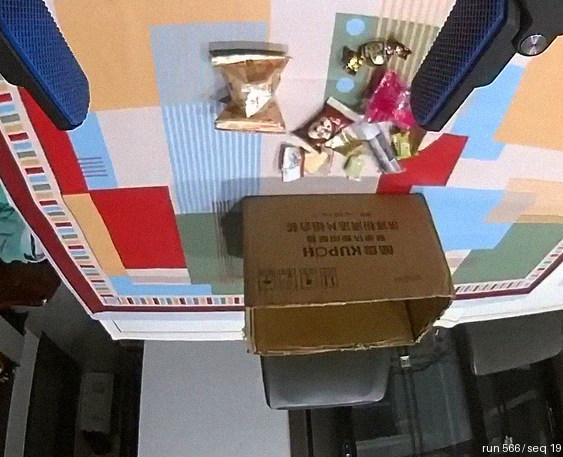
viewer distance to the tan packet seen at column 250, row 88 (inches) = 12.4
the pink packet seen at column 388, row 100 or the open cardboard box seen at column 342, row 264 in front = pink packet
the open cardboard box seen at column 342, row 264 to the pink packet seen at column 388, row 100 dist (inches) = 6.9
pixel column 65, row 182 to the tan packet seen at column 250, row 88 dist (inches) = 10.3
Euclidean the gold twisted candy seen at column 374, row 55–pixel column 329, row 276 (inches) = 8.7
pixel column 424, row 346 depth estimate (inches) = 70.5
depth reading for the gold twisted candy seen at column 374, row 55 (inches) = 12.5
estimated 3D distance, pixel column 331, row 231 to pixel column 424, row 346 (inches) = 63.2
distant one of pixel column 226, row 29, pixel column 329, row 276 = pixel column 329, row 276
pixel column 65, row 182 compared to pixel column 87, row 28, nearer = pixel column 87, row 28
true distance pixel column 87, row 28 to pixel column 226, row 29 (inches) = 4.8
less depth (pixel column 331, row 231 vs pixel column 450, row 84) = pixel column 450, row 84
